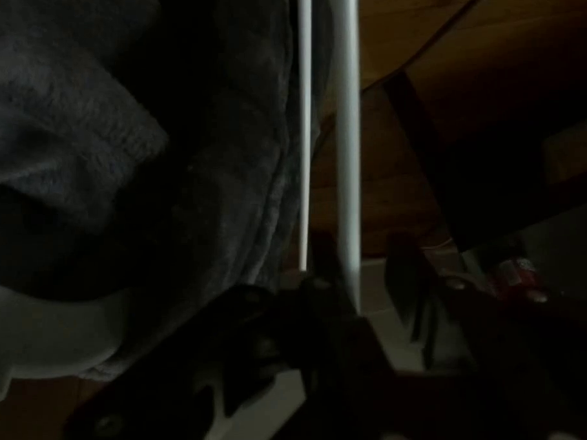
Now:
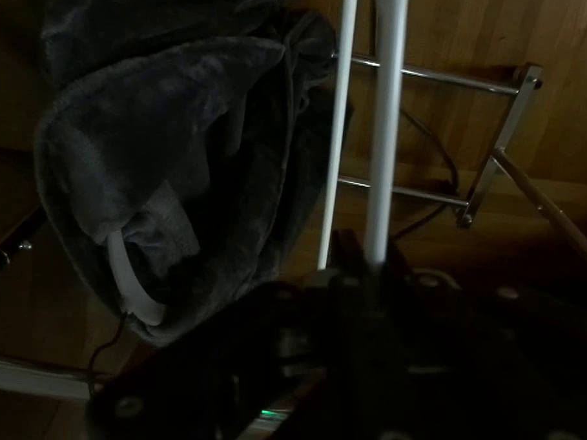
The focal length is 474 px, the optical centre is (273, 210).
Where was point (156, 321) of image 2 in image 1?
[109, 353]
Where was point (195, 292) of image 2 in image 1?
[181, 242]
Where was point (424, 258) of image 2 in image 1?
[481, 50]
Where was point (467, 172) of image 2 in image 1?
out of view
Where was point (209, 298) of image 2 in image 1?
[217, 243]
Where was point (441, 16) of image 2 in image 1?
out of view
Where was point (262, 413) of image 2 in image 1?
on the gripper
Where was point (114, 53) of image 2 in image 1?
out of view
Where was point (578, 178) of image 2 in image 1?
out of view
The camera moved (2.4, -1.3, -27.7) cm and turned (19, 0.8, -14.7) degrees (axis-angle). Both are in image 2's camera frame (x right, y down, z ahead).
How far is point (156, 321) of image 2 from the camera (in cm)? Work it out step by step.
Match in image 1: (109, 353)
Lens distortion: small
Without the rotation = (109, 353) rotated by (-19, -0.8, 14.7) degrees = (16, 491)
Parallax in y = 491 - 321 = 170 px
Pixels from centre = 491 - 210 = 281 px
Depth = (focal length * move down - pixels from centre * move ahead) / parallax = (474 * (-1.3) - 281 * (-27.7)) / 170 = (-616.2 - (-7783.7)) / 170 = 7167.5 / 170 = 42.2 cm
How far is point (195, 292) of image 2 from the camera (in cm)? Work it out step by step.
Match in image 1: (181, 242)
Lens distortion: small
Without the rotation = (181, 242) rotated by (-19, -0.8, 14.7) degrees = (140, 380)
Parallax in y = 380 - 292 = 88 px
Pixels from centre = 380 - 210 = 170 px
Depth = (focal length * move down - pixels from centre * move ahead) / parallax = (474 * (-1.3) - 170 * (-27.7)) / 88 = (-616.2 - (-4709)) / 88 = 4092.8 / 88 = 46.5 cm
